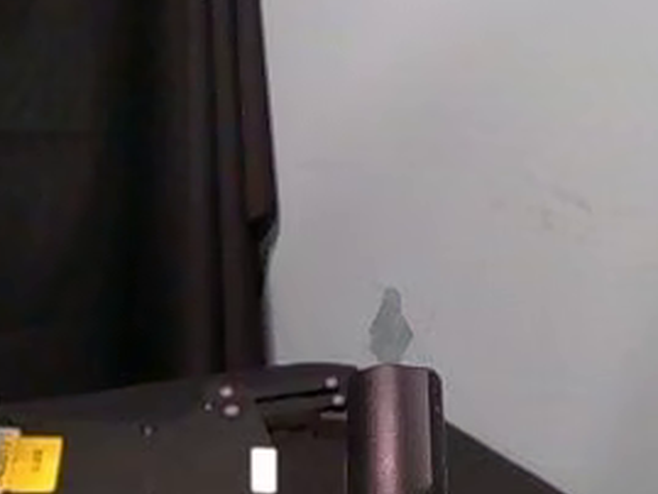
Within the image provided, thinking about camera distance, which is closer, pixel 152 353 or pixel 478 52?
pixel 478 52

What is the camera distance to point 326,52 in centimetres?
87.1

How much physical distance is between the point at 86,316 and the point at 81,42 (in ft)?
0.882

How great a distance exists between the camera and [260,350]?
1.018 m

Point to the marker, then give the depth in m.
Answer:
[397,465], 0.164 m

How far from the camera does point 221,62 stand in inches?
37.03

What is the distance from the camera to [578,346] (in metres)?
0.604

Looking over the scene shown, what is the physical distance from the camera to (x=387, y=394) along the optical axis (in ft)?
0.563

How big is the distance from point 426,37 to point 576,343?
0.261m

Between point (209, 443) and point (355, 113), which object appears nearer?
point (209, 443)

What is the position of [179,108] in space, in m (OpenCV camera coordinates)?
(-0.143, -0.131, 0.941)

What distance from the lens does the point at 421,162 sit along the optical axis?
0.747 m

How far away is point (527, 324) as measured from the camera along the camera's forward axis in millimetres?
649

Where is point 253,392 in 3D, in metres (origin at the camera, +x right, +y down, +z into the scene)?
(-0.029, 0.056, 0.366)

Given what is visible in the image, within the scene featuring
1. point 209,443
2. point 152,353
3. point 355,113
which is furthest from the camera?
point 152,353

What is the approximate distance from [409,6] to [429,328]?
0.249 metres

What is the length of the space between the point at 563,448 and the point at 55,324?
55.0cm

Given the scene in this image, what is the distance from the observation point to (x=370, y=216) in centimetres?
83.1
